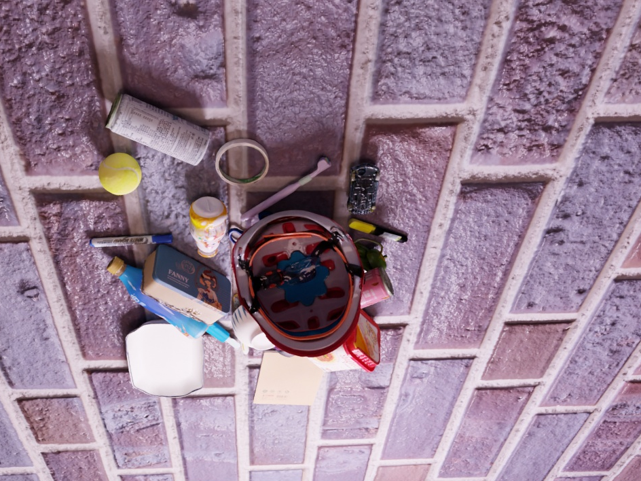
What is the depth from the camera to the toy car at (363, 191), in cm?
103.3
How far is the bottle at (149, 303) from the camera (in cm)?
116.7
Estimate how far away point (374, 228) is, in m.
1.109
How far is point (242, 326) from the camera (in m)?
1.277
